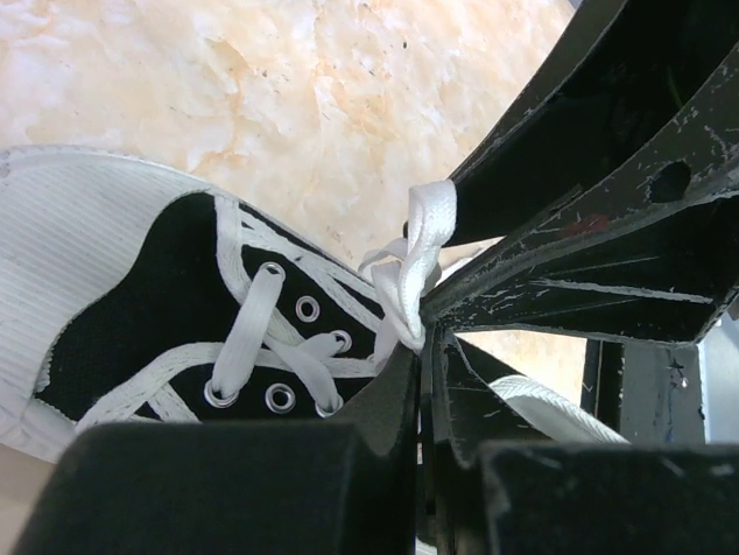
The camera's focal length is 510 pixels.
Should the hand be moved left or right to match up with the shoe at (134,303)?
=> My answer: left.
